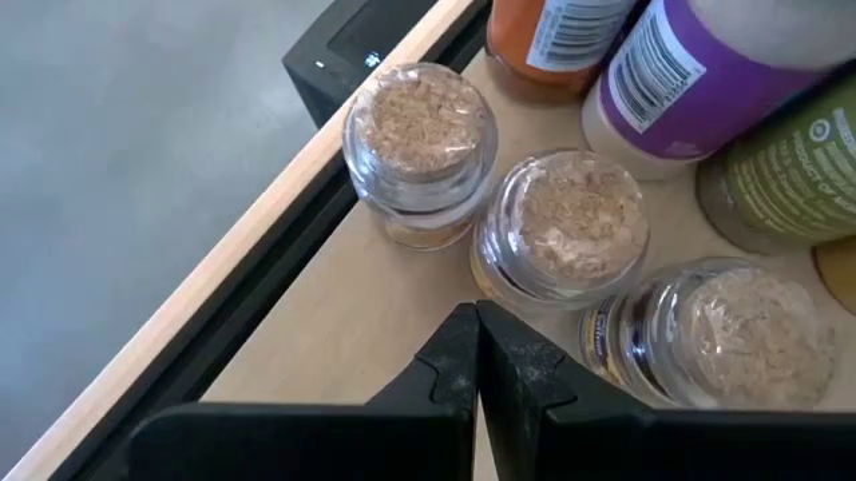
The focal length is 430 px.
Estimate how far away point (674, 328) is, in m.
0.095
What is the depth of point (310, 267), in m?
0.150
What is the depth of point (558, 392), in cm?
6.1
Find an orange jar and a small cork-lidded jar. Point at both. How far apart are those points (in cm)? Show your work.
Orange jar: at (551, 35), depth ≈ 13.0 cm
Small cork-lidded jar: at (420, 124), depth ≈ 9.7 cm
Gap in the image plane ≈ 5.3 cm
Depth gap = 13.0 − 9.7 = 3.3 cm
Straight-line distance = √(gap in the image plane² + depth gap²) = √(5.3² + 3.3²) = 6.2 cm
